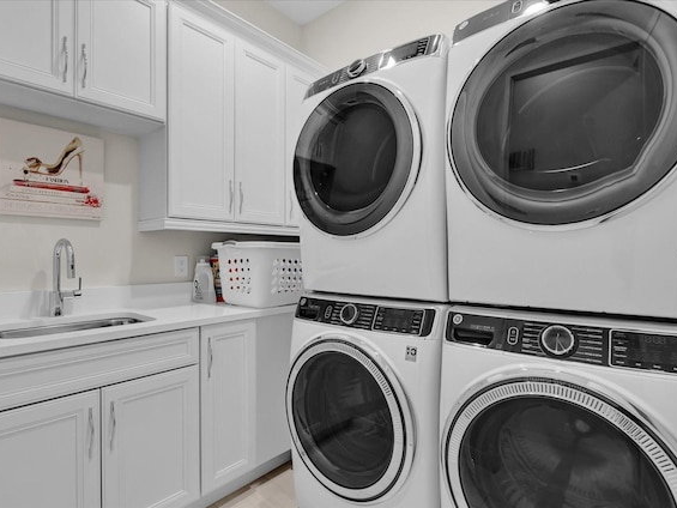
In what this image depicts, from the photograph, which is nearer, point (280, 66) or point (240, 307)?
point (240, 307)

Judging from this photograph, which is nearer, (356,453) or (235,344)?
(356,453)

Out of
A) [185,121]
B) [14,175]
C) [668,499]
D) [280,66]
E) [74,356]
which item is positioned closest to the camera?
[668,499]

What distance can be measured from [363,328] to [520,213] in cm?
65

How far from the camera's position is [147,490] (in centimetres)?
152

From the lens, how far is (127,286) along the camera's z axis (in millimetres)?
2032

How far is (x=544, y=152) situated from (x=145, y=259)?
2015mm

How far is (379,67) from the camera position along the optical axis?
54.5 inches

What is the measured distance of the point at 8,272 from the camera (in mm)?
1658

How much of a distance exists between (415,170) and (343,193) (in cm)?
34

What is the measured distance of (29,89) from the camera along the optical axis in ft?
4.89

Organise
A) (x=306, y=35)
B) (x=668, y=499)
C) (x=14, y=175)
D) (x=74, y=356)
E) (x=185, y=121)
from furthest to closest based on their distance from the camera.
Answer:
(x=306, y=35), (x=185, y=121), (x=14, y=175), (x=74, y=356), (x=668, y=499)

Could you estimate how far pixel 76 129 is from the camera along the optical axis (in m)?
1.87

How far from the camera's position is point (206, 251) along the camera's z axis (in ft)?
8.00

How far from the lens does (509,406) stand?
103 centimetres

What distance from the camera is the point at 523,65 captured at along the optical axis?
104cm

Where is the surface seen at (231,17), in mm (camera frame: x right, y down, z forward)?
(-604, -1341, 2136)

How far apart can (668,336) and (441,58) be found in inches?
39.2

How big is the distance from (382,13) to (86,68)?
2055 mm

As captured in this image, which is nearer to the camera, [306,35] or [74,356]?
[74,356]

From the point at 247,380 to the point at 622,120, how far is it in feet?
5.82

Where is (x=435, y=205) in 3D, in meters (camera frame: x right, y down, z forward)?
(0.32, -0.16, 1.23)

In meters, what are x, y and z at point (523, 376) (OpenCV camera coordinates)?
(0.48, 0.32, 0.97)
